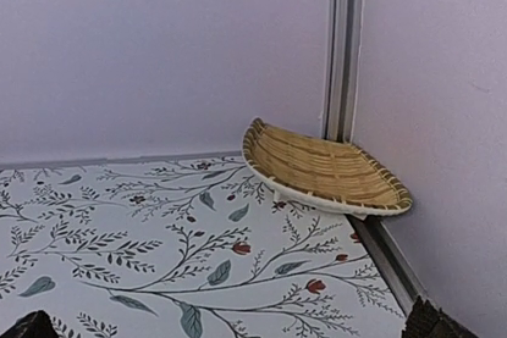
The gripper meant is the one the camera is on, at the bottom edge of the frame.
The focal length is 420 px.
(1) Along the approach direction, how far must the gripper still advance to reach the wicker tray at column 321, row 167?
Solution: Something like 334mm.
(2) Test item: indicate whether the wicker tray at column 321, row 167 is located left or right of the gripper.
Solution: Right, judging by the image.
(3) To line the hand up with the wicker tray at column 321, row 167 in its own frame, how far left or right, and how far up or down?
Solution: Go 109mm to the right and 153mm down.
